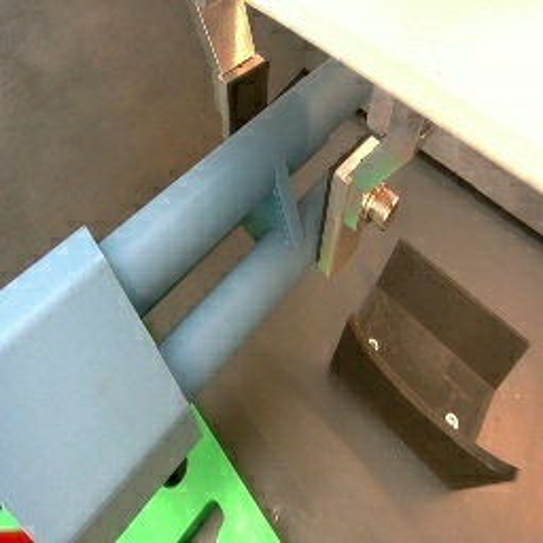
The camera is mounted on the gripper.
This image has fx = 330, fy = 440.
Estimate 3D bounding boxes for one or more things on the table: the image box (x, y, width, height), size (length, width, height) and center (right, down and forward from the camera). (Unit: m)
1. black plastic holder: [333, 240, 195, 248], [0.119, 0.108, 0.068], [0.130, 0.048, 0.270] m

